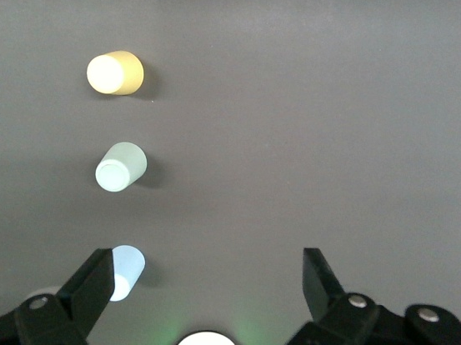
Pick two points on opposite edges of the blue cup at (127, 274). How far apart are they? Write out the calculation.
True size ≈ 9.8 cm
Edge pixels: (127, 295), (129, 246)
Size in the image = sqrt((129 - 127)^2 + (295 - 246)^2) = 49 px
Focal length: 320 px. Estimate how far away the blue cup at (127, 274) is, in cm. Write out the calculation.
Distance from the camera = focal length * true size / size in the image = 320 * 9.8 / 49 = 64.0 cm
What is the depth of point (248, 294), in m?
0.69
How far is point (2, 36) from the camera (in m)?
0.54
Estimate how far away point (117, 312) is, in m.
0.69
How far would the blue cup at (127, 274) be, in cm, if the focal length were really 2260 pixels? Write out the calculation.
Distance from the camera = focal length * true size / size in the image = 2260 * 9.8 / 49 = 452.0 cm
